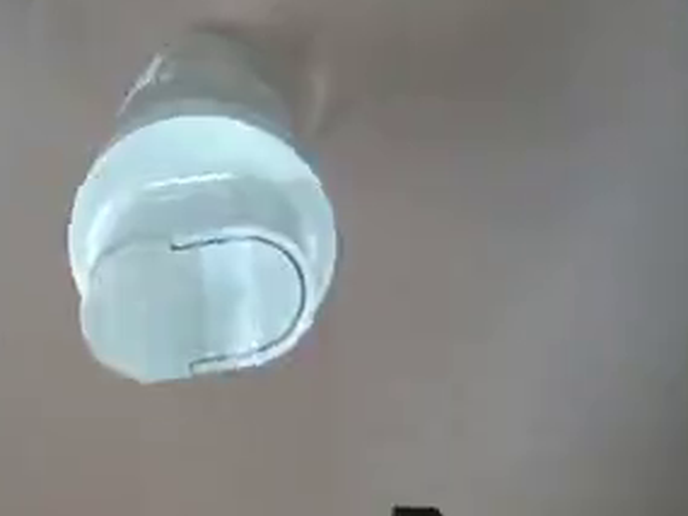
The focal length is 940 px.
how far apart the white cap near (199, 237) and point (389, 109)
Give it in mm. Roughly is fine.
about 267 mm
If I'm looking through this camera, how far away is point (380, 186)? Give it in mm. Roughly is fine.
about 441 mm
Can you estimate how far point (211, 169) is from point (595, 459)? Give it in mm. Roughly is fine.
about 362 mm
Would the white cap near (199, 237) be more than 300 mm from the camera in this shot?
no
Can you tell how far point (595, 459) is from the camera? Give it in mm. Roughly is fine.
about 504 mm
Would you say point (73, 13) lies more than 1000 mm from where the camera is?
no
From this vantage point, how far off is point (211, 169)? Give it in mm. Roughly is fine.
about 196 mm
